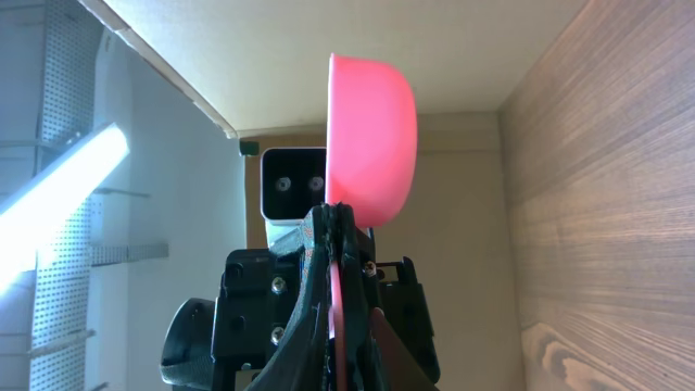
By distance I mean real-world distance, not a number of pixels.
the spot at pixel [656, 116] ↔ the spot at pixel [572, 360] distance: 46 cm.
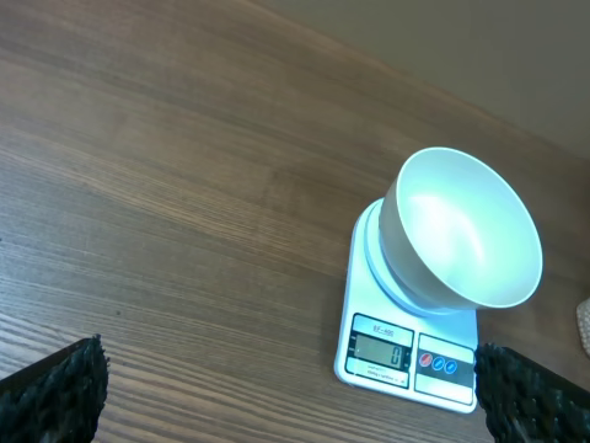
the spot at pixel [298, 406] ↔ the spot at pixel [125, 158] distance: 28 cm.
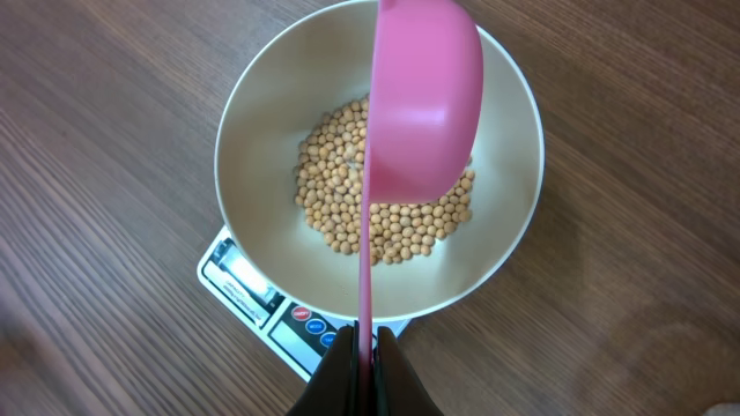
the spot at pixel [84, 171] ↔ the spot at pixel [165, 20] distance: 16 cm.
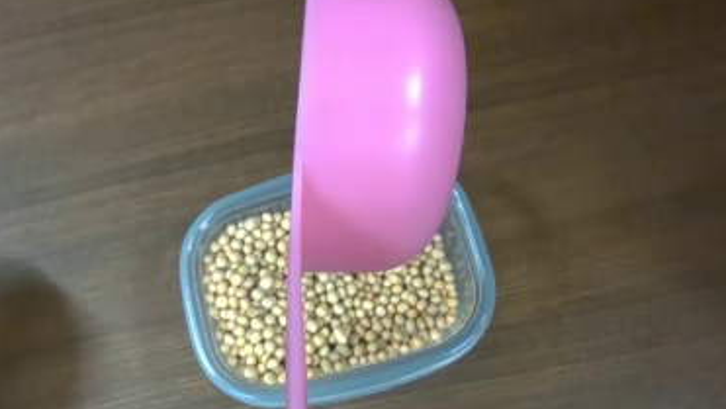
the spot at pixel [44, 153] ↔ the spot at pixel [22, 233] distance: 6 cm.
